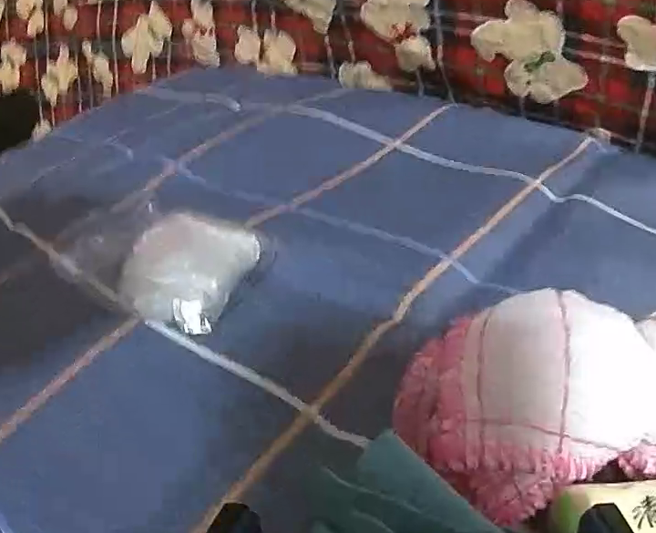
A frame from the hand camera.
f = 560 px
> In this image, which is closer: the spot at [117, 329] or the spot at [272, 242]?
spot at [117, 329]
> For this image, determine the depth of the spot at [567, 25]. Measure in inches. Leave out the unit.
11.7
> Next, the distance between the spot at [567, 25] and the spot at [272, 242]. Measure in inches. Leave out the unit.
8.7
